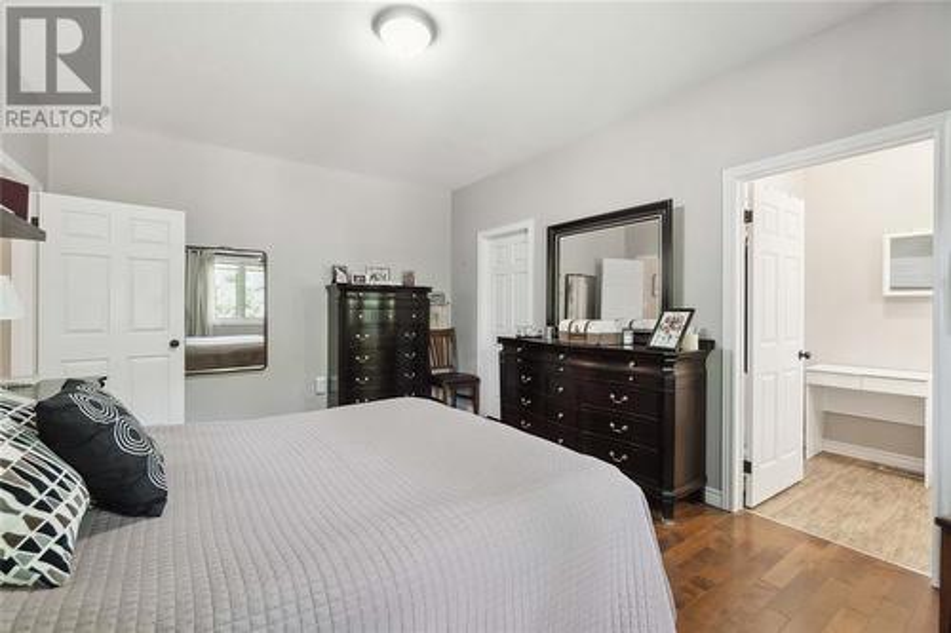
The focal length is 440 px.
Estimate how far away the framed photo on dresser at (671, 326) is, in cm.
271.7
